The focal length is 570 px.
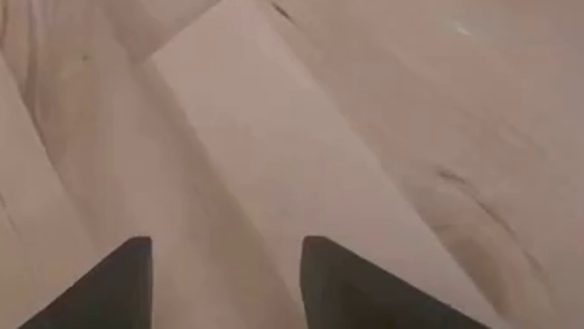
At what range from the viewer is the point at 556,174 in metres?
0.160

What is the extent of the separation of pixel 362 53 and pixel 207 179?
0.062m

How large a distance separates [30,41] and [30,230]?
0.079 m

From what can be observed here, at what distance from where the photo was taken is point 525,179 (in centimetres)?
16.1

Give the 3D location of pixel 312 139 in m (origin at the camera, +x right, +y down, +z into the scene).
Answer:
(0.005, -0.008, 0.177)

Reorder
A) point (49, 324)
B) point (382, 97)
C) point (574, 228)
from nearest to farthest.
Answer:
point (49, 324) < point (574, 228) < point (382, 97)

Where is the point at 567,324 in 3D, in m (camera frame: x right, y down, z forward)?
(0.064, 0.038, 0.150)

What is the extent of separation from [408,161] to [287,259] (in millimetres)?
44

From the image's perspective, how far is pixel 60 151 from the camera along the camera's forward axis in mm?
199

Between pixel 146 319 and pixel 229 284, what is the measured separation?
7.9 cm

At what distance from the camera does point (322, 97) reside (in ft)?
0.591

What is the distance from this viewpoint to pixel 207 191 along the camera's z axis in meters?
0.181

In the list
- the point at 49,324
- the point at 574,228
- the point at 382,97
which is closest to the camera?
the point at 49,324

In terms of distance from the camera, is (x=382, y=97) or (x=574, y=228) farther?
(x=382, y=97)

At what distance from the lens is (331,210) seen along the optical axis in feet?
0.559

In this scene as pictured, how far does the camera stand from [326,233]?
0.554ft

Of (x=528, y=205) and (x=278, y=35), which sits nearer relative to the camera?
(x=528, y=205)

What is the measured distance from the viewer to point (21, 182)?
19.9 centimetres

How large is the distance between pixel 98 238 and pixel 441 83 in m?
0.119

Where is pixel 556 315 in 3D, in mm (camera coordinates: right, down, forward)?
(62, 36, 151)

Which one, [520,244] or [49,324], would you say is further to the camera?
[520,244]

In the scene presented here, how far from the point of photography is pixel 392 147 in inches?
6.74

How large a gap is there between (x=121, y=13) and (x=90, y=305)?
6.35 inches
